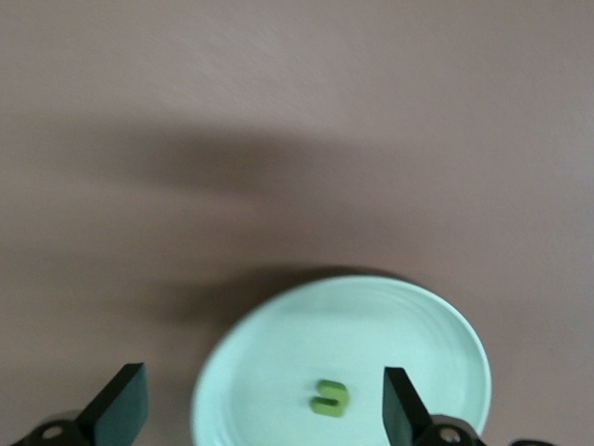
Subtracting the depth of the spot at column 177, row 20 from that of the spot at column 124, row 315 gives 3.9 cm.
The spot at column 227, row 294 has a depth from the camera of 25.5 cm.
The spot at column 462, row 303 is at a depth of 27.5 cm.
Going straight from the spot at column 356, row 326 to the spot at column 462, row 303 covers 7.7 cm.
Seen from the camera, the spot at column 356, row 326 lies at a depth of 26.5 cm.
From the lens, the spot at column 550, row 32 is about 23.5 cm away.
